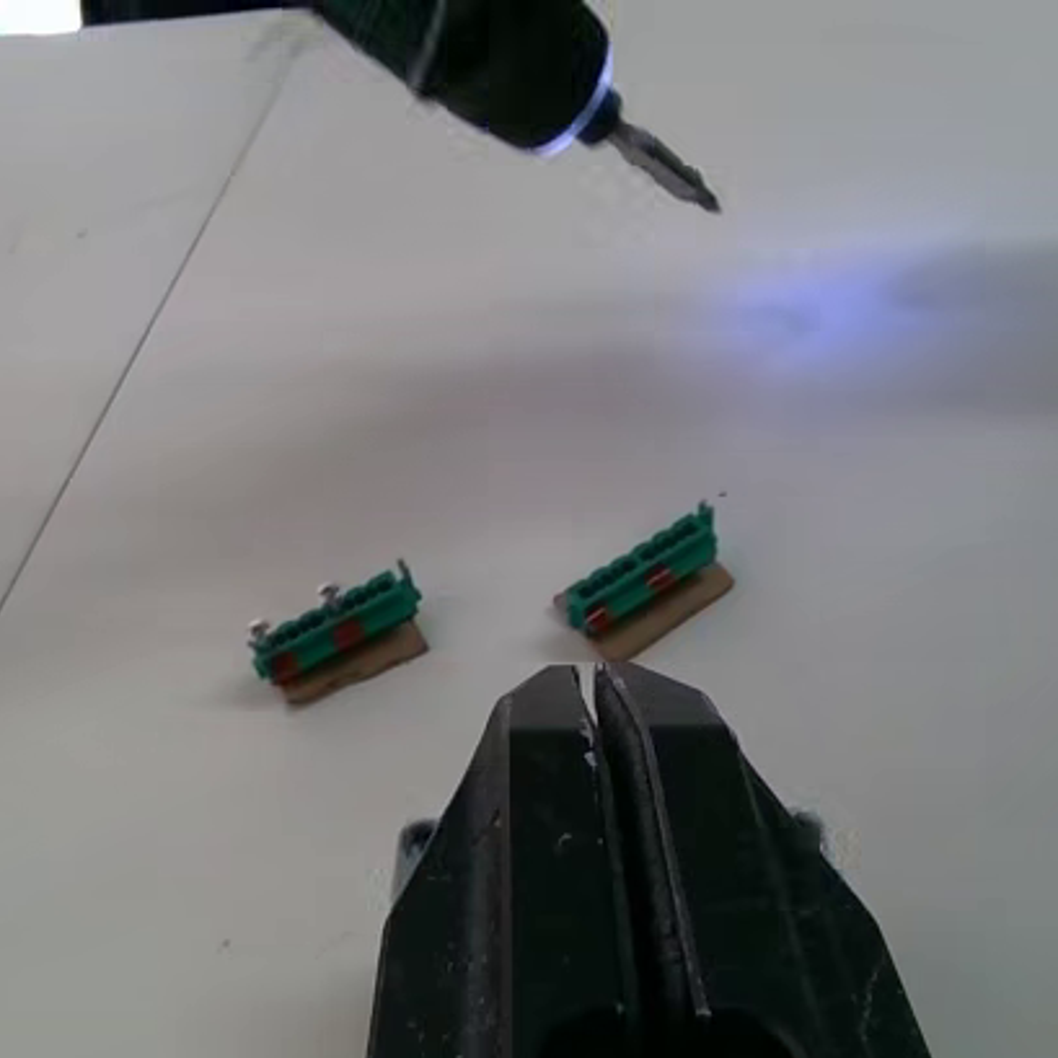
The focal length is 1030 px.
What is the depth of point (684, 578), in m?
0.29
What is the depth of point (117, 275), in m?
0.43
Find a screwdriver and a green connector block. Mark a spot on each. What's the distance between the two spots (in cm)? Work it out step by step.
Screwdriver: pixel (521, 65), depth: about 25.7 cm
Green connector block: pixel (611, 593), depth: about 27.2 cm
Difference across the image: about 13.5 cm
Depth difference = 27.2 - 25.7 = 1.5 cm
Total distance = sqrt(difference across the image^2 + depth difference^2) = sqrt(13.5^2 + 1.5^2) = 13.6 cm
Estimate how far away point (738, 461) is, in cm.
31.5
